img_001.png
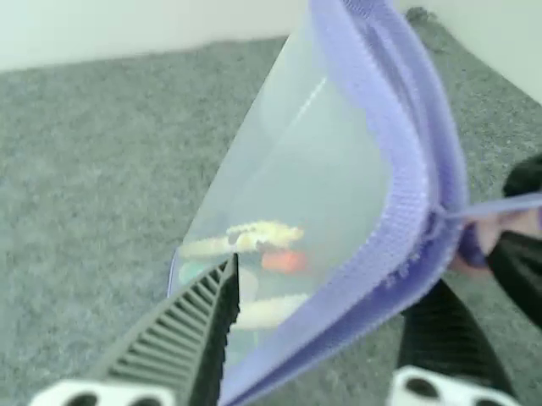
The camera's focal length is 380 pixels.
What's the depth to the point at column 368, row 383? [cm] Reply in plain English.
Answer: Close to 26.1 centimetres.
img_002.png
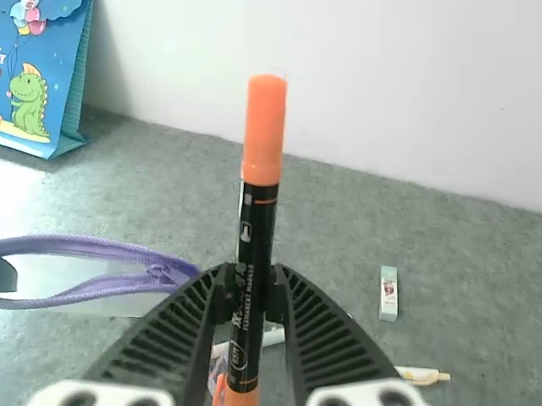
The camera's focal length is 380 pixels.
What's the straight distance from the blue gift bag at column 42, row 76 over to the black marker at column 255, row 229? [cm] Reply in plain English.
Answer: Close to 58.9 centimetres.
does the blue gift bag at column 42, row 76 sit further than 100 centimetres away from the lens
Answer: No.
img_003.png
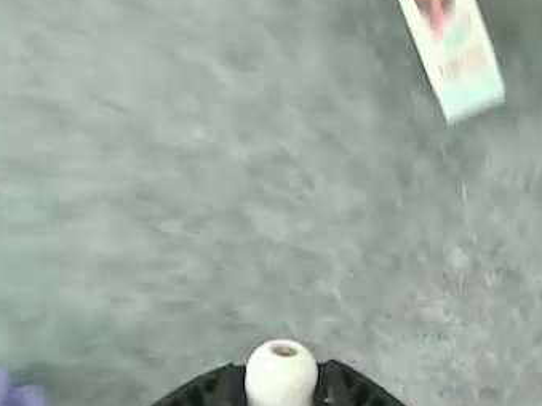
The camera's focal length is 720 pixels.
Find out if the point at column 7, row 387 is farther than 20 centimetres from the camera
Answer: Yes.
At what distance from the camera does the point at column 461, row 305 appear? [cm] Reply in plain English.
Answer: Roughly 21.3 centimetres.
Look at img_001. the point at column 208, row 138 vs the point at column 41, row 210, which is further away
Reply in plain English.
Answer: the point at column 208, row 138
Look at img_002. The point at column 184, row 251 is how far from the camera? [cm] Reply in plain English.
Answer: 45.5 centimetres, roughly.
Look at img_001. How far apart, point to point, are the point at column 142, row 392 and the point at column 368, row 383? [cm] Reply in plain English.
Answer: 22.9 centimetres or so.
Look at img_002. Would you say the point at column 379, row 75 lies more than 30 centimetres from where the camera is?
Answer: Yes.
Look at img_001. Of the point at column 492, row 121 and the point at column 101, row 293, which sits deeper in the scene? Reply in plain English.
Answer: The farther one is the point at column 492, row 121.
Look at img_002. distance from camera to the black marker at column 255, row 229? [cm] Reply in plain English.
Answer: Approximately 11.7 centimetres.
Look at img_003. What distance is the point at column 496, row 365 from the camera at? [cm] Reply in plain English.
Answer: The camera is 21.4 centimetres from the point at column 496, row 365.
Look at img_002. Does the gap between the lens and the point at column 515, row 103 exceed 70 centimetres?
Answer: No.
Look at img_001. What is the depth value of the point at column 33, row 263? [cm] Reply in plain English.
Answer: Somewhere near 28.3 centimetres.
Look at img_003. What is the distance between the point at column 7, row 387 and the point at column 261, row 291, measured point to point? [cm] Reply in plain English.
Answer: approx 9.6 centimetres
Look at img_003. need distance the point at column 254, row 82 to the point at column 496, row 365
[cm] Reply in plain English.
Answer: Estimated: 11.1 centimetres.
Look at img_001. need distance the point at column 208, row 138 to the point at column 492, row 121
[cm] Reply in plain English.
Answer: approx 31.1 centimetres
